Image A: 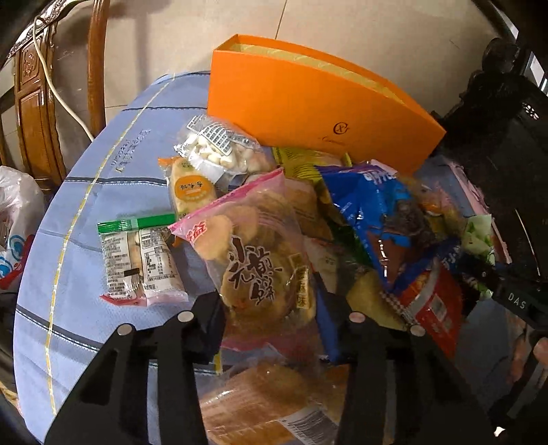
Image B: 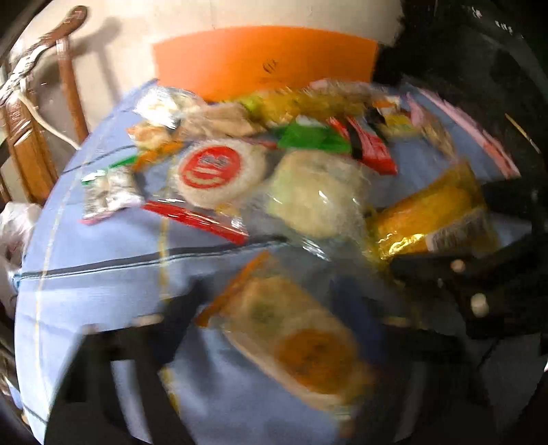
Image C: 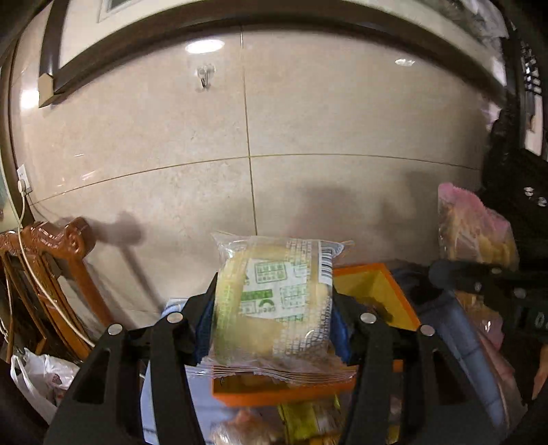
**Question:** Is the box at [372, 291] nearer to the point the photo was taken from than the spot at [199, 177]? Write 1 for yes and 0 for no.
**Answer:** 0

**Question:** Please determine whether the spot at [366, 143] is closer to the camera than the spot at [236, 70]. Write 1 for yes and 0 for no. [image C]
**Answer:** 0

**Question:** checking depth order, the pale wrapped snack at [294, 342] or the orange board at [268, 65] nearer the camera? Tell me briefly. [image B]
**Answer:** Going with the pale wrapped snack.

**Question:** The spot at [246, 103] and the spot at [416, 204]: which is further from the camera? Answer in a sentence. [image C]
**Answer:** It's the spot at [416, 204].

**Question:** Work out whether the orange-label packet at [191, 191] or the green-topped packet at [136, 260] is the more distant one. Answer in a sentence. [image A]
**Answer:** That would be the orange-label packet.

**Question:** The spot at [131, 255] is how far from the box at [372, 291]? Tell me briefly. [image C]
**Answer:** Somewhere around 55.2cm.

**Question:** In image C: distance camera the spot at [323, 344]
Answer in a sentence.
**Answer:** It's about 8.5cm away.

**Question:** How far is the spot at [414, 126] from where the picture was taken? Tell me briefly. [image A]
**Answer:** 21.1cm.

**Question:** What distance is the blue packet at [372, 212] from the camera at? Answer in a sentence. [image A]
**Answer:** It's about 12.9cm away.

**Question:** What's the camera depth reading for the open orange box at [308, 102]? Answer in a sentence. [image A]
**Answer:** I'd estimate 19.8cm.

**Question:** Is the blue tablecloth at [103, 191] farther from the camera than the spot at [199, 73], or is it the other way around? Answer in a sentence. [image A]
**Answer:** The spot at [199, 73] lies farther out.

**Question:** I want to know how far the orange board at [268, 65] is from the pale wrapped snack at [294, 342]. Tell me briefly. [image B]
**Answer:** roughly 31.0cm

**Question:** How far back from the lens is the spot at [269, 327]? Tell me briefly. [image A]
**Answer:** Estimated at 10.1cm.

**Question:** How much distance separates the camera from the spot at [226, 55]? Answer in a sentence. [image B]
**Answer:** The spot at [226, 55] sits about 20.5cm away.

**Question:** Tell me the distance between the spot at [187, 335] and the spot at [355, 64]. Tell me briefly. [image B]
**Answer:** Around 38.5cm, point to point.

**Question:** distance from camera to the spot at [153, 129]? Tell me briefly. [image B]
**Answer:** Roughly 18.0cm from the viewpoint.

